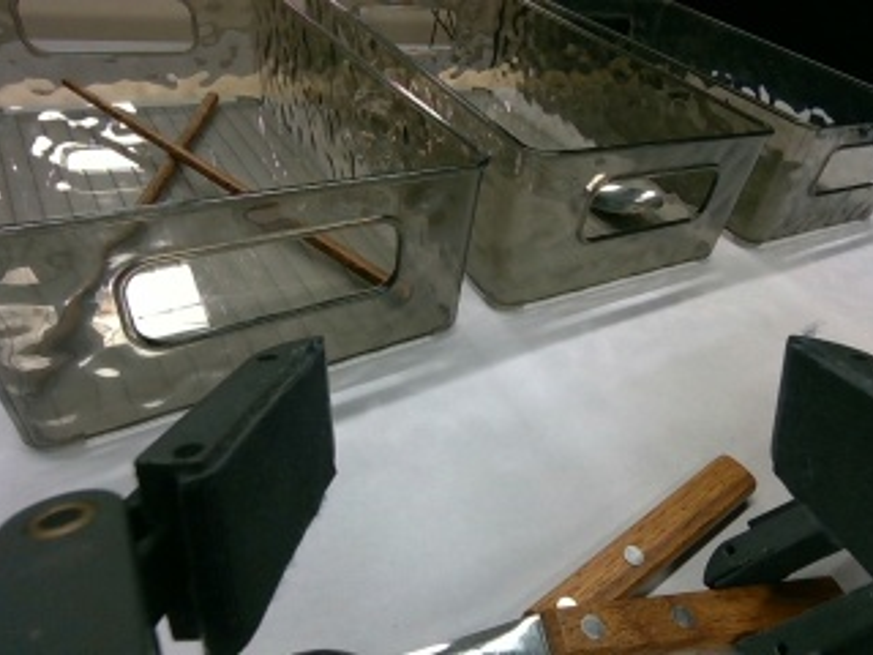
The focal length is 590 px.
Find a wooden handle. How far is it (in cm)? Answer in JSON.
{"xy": [686, 517], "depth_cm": 18.6}
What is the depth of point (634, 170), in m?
0.249
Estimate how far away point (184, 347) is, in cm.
17.7
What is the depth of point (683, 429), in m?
0.231
